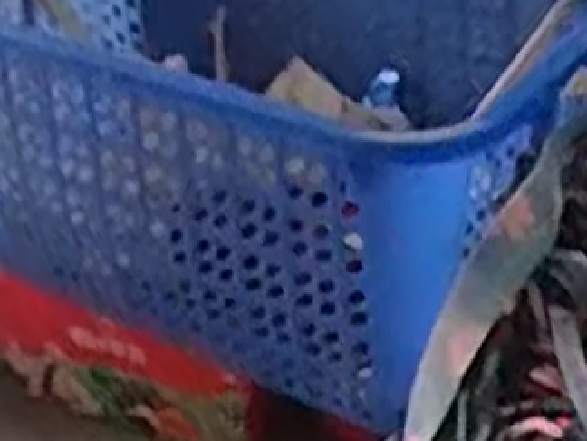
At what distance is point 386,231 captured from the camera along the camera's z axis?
102.7 centimetres

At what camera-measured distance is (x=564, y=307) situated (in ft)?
3.264

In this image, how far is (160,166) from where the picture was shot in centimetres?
107.0

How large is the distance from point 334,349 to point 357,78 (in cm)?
43.9

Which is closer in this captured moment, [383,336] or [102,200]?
[383,336]

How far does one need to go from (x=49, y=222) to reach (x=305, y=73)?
36.1 centimetres

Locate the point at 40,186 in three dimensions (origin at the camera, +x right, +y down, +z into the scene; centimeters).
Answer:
(-23.6, -3.2, 122.9)

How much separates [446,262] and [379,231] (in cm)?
6.5

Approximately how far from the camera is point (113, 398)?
1319 millimetres

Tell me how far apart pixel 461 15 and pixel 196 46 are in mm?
308

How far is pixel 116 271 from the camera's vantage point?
1.260m

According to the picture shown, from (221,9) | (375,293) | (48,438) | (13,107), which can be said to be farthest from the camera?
(221,9)

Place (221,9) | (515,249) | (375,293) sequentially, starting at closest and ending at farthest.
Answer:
(515,249), (375,293), (221,9)

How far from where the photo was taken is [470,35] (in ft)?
4.561

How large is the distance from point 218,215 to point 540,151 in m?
0.265

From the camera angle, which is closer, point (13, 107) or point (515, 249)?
point (515, 249)

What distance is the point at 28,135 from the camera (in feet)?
3.900

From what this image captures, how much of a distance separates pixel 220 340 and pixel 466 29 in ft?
1.457

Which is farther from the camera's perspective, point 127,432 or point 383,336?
point 127,432

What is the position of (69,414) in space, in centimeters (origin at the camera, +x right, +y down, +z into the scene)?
(-22.8, 19.8, 134.9)

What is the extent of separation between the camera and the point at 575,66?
104.8 cm

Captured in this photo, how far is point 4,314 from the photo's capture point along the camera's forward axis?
53.67 inches

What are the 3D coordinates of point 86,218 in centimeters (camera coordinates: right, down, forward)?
(-19.1, -0.2, 121.3)
